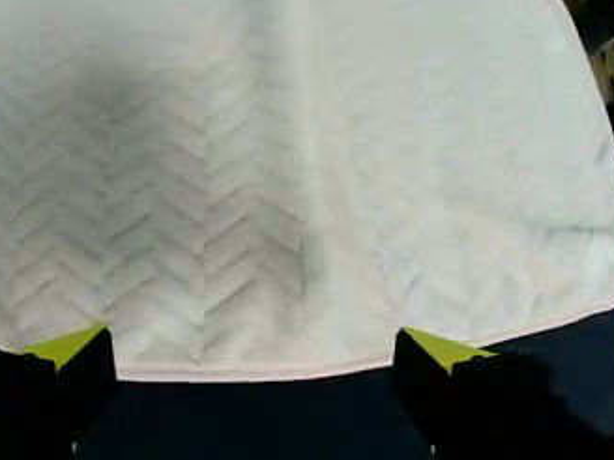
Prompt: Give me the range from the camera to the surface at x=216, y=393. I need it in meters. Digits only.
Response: 0.179

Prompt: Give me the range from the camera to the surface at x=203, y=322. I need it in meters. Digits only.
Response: 0.183

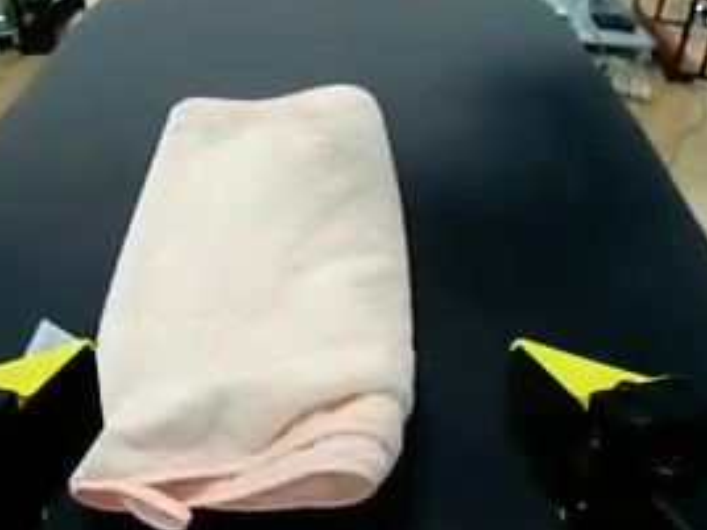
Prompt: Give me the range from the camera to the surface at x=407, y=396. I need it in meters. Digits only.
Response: 0.285

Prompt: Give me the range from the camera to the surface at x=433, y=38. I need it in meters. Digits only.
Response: 0.627

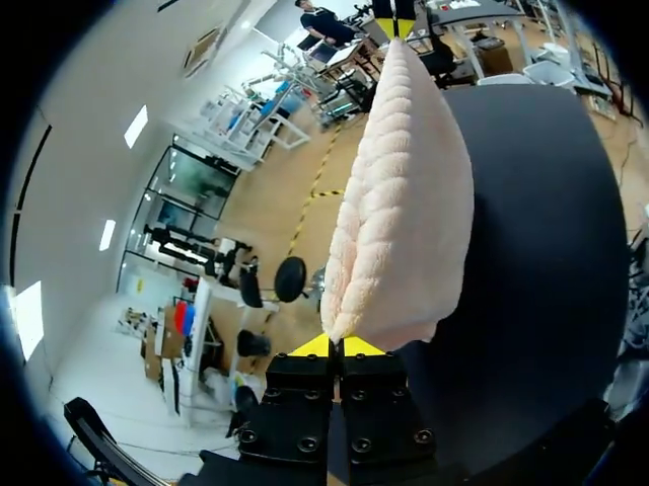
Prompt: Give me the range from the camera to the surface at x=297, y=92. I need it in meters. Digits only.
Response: 3.136

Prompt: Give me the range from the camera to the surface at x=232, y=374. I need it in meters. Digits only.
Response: 1.576

